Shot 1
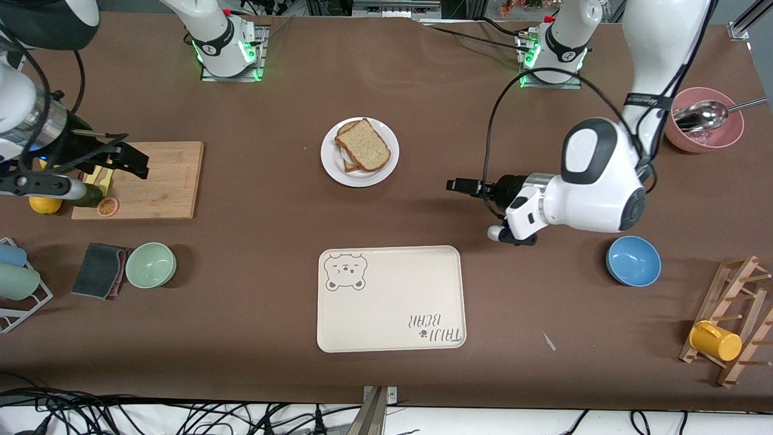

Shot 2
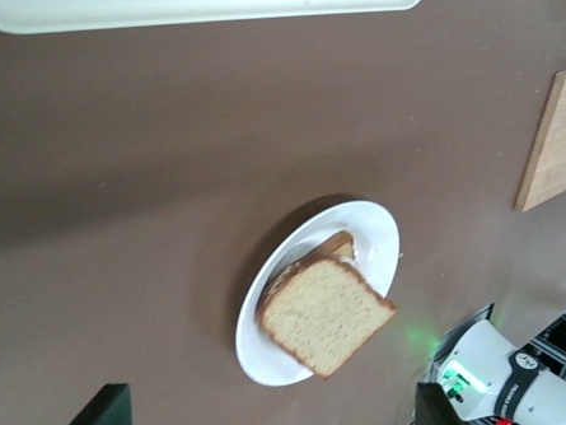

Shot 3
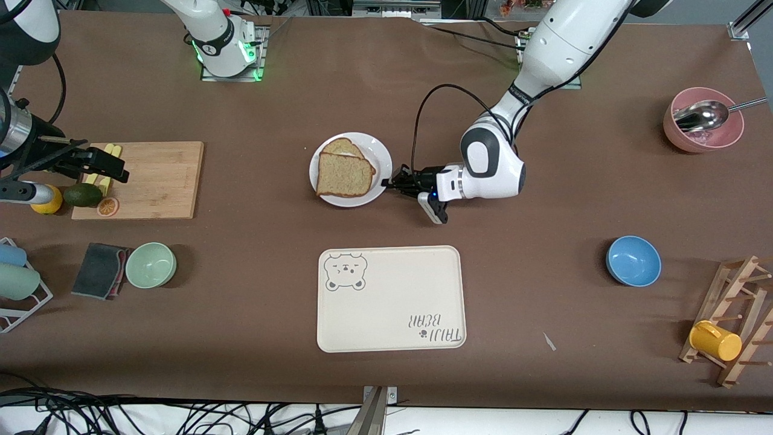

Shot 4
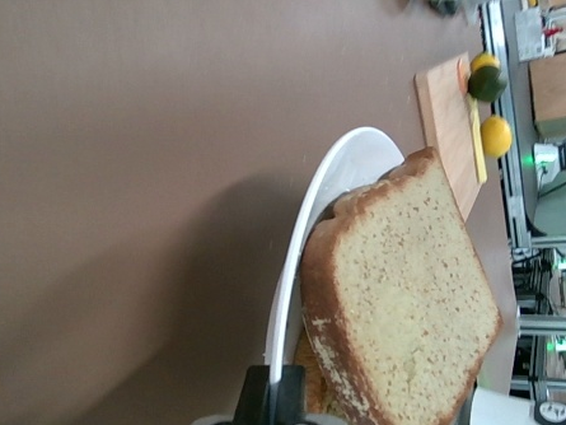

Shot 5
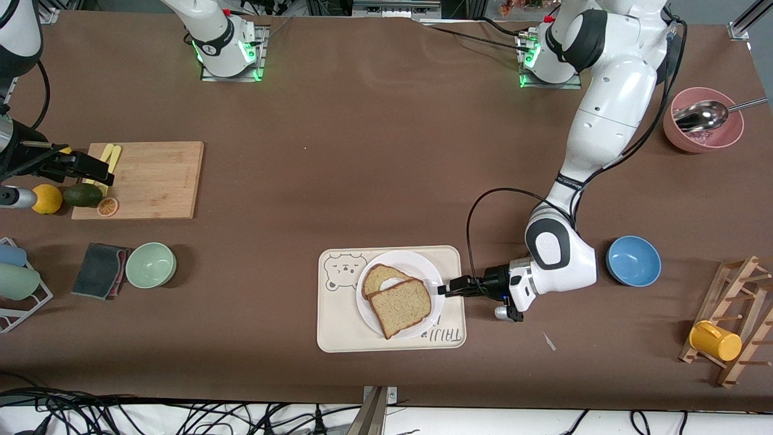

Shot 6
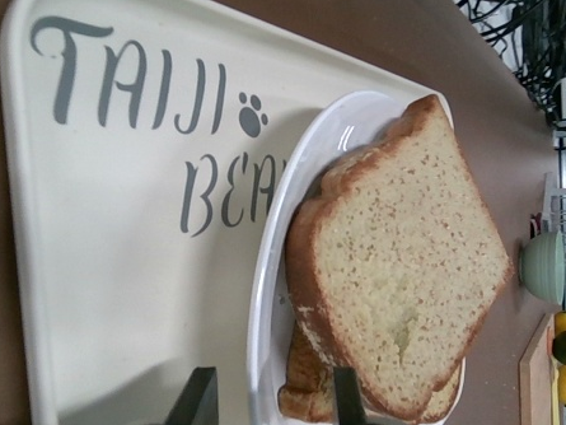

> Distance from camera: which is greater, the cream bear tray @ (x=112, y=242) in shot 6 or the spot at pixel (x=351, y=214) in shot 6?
the spot at pixel (x=351, y=214) in shot 6
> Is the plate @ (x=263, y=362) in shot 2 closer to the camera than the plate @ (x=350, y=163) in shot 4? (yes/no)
no
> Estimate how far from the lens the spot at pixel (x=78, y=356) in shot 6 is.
15.0 centimeters
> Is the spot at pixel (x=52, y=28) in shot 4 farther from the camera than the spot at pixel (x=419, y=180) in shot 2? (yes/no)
no
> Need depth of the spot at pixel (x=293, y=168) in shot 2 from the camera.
45.9 centimeters
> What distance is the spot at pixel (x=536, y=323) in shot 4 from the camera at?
136.7 centimeters
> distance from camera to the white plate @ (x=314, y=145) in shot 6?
20.0 centimeters
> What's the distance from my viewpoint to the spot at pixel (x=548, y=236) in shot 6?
76.0 centimeters
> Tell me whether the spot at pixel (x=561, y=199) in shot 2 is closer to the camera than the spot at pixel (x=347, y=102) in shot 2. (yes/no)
no
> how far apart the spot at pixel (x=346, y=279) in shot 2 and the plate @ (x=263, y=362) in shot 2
13.3 centimeters
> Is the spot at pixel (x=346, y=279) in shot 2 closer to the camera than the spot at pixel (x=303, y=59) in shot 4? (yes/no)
no
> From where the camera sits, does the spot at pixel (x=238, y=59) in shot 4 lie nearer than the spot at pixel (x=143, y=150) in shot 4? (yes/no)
no
